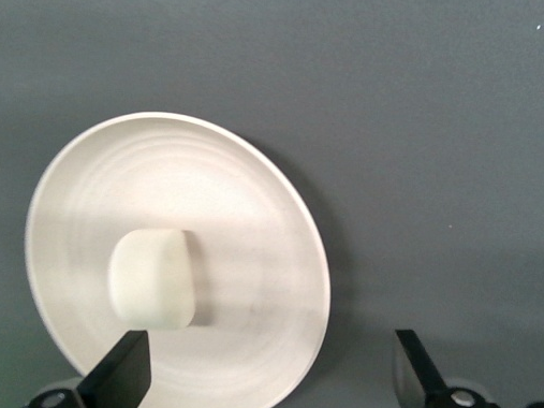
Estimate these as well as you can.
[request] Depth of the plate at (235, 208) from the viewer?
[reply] Maybe 0.248 m.
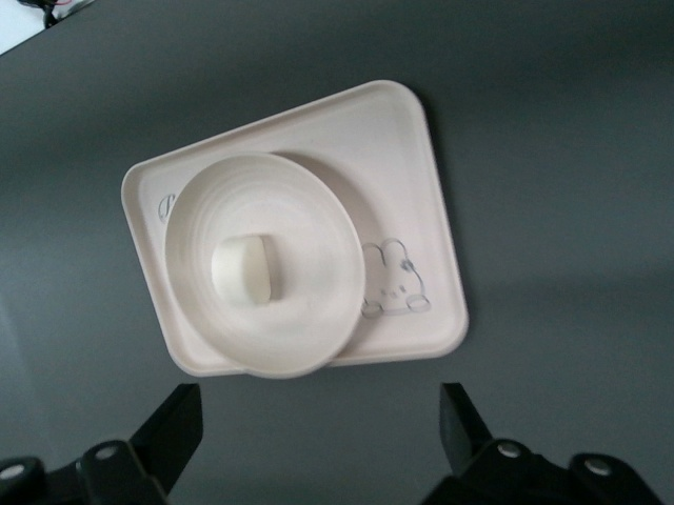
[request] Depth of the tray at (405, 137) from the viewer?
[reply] Maybe 0.305 m.
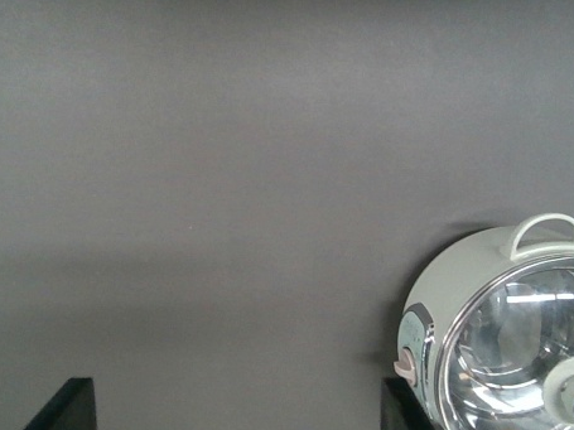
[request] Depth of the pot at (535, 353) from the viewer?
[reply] Maybe 0.585 m.
